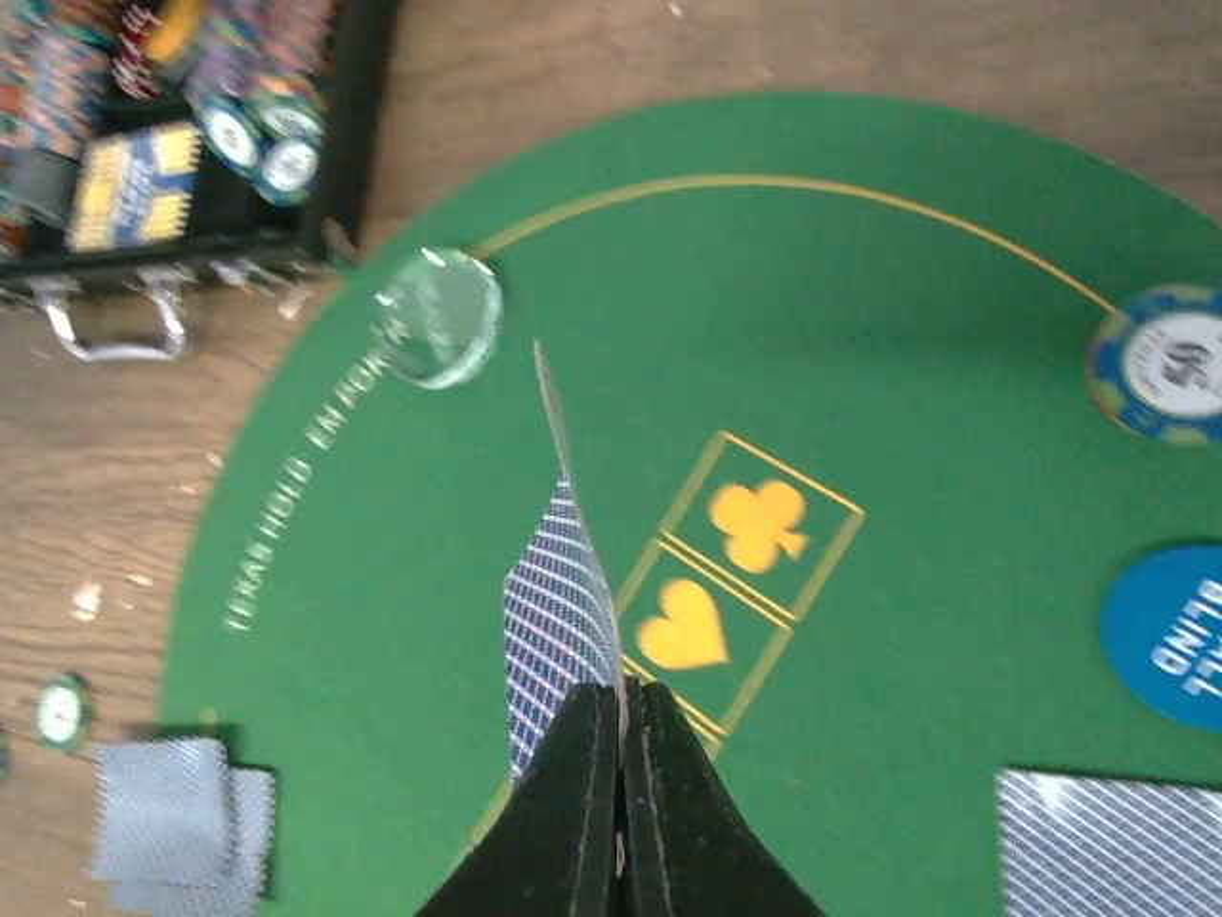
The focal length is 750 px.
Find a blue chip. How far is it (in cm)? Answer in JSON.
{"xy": [1165, 606], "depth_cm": 20.4}
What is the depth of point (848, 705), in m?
0.235
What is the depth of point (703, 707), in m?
0.253
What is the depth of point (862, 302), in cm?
25.5
